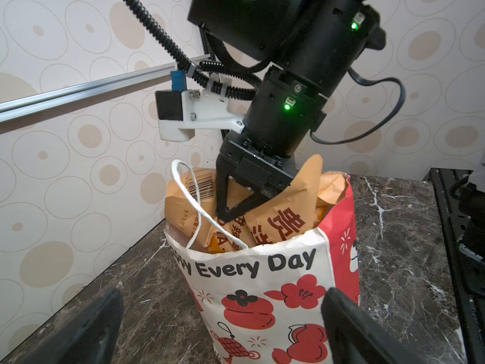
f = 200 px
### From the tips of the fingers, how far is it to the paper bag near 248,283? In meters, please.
Roughly 0.10 meters.

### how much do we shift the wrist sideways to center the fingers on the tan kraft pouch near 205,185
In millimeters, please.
For the tan kraft pouch near 205,185: 17 millimeters left.

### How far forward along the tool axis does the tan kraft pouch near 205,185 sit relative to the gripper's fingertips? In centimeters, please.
Roughly 14 centimeters ahead of the tips.

